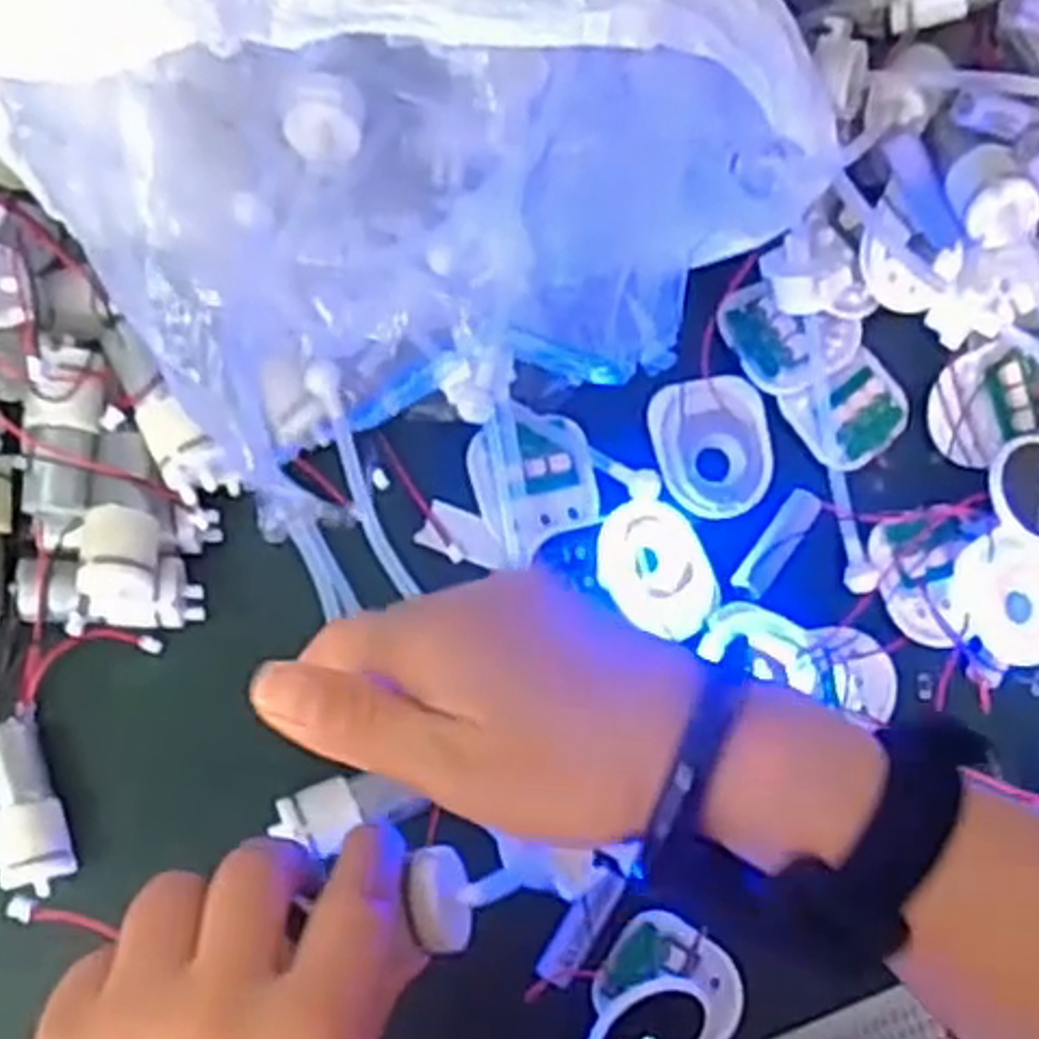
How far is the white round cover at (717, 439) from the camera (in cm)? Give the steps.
Opposite edges: (709, 377), (709, 520)
True span ≈ 6.1 cm
Span in the image = 520 - 377 = 143 px
Focal length ≈ 1270 px
Depth = focal length × true span / span in the image = 1270 × 6.1 / 143 = 54.2 cm
